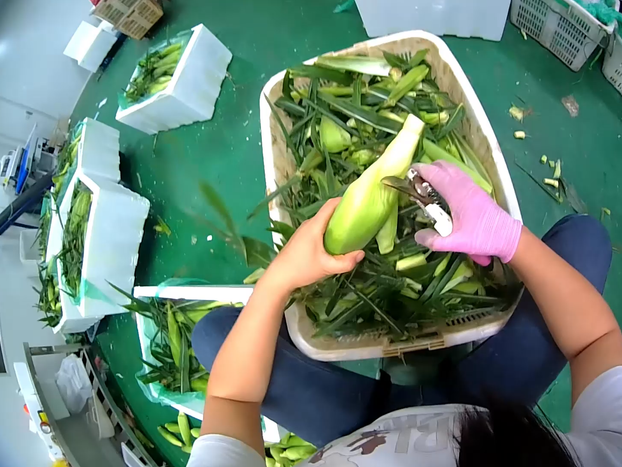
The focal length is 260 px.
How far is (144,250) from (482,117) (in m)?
1.615

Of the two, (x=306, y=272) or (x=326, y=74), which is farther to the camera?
(x=326, y=74)

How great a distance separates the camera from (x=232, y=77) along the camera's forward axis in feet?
3.839

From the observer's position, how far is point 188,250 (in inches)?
45.20

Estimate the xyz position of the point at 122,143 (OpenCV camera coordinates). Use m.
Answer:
(-1.505, -0.701, 1.611)

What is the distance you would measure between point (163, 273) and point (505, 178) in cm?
146.5

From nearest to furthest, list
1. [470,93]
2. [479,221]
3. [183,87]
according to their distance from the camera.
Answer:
[479,221], [470,93], [183,87]

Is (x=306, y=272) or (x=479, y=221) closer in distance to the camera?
(x=479, y=221)

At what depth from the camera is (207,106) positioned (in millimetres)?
1132

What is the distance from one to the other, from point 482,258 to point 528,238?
70 millimetres

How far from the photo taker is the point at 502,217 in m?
0.248

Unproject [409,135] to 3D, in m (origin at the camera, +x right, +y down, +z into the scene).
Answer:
(0.104, -0.104, 0.252)

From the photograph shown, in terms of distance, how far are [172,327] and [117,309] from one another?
16.68 inches

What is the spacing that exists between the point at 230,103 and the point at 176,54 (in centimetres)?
42.0

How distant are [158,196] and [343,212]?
1350 millimetres

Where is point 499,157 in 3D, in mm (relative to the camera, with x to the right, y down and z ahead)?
(346, -138, 380)

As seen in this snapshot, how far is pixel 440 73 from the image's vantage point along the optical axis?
1.633ft

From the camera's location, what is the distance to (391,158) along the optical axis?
26.7 centimetres

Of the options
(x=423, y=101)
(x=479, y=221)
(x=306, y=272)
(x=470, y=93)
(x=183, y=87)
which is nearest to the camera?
(x=479, y=221)

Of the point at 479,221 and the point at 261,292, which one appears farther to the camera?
the point at 261,292

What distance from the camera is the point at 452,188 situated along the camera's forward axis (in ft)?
0.896

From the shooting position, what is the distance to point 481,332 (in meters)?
0.367

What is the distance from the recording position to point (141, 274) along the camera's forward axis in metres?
1.338
